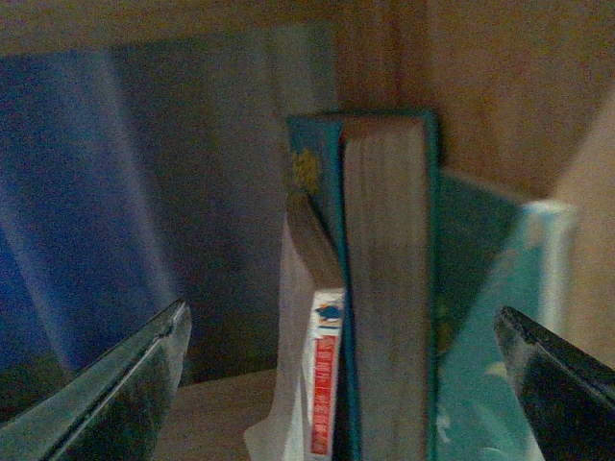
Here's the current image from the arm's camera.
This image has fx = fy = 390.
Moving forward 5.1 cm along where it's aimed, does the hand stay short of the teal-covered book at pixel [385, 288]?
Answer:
Yes.
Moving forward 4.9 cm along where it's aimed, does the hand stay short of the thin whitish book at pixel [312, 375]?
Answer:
Yes.
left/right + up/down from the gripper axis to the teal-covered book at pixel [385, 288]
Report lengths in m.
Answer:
0.033 to the right, then 0.056 down
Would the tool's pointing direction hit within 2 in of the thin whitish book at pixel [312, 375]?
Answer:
No.
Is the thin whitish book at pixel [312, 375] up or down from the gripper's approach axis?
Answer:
down
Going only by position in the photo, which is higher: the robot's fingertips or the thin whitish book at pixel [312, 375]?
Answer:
The robot's fingertips.
